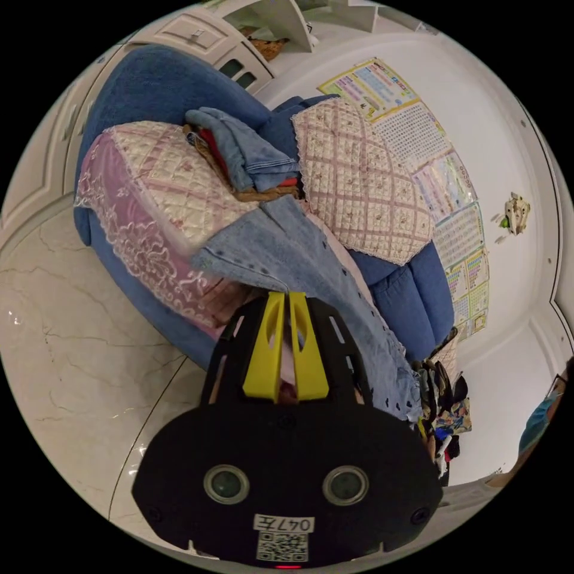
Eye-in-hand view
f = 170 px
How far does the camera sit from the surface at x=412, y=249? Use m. ~2.43 m
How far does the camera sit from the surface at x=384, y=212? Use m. ~2.13 m
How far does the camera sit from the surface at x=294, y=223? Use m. ~1.60 m
